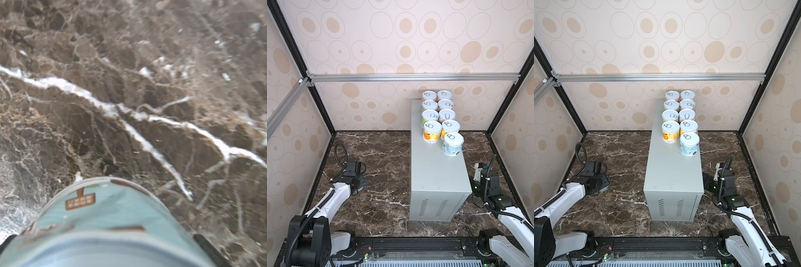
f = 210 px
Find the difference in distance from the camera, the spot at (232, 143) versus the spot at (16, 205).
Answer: 1.8 inches.
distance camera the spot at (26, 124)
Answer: 5.7 inches.
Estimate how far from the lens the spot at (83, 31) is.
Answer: 6.2 inches.
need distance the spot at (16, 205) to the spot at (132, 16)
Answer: 6.4 inches.
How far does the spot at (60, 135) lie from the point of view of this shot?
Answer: 6.0 inches.
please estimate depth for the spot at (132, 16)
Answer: 6.6 inches.
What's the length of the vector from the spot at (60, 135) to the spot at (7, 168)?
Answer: 1.7 inches.
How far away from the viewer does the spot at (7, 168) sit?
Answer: 5.6 inches.
